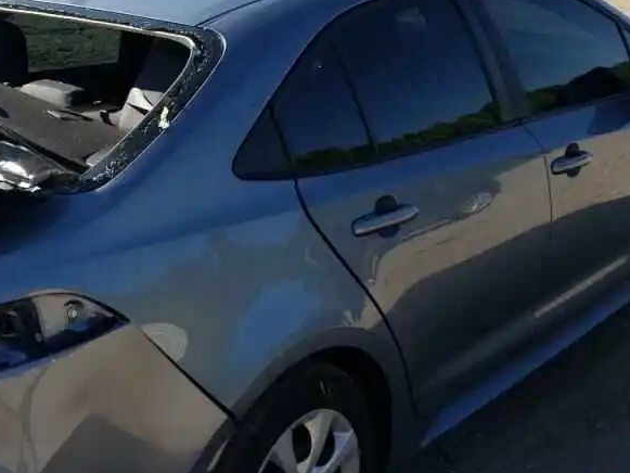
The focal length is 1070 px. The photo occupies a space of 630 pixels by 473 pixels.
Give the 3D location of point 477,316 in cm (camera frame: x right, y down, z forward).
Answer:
(51, 25, 348)

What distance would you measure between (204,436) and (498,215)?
140 centimetres

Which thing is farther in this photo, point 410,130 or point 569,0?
point 569,0

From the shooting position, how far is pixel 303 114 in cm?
291

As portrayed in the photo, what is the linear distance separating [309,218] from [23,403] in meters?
0.92

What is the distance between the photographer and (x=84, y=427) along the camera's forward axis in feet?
7.48

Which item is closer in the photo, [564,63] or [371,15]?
[371,15]

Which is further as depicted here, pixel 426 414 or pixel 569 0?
pixel 569 0

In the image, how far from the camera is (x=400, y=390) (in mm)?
3164

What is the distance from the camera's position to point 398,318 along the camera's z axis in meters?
3.07

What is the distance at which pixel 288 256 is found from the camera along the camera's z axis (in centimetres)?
269

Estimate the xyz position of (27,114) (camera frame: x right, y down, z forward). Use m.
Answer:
(-0.79, -0.34, 2.91)

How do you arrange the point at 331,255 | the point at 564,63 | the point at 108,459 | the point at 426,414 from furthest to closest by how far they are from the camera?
the point at 564,63 → the point at 426,414 → the point at 331,255 → the point at 108,459

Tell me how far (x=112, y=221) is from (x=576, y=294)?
2.23m

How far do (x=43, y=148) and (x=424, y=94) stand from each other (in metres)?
1.25

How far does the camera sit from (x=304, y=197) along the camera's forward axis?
279 centimetres

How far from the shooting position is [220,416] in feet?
8.27

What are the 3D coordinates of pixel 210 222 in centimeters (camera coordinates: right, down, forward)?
(-25, -3, 254)

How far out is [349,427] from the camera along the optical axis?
9.81 feet

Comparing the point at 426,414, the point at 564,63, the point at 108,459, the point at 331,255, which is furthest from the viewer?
the point at 564,63

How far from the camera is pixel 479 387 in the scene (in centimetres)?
359

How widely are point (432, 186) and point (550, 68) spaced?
1.00 m

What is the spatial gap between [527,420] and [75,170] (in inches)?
88.1
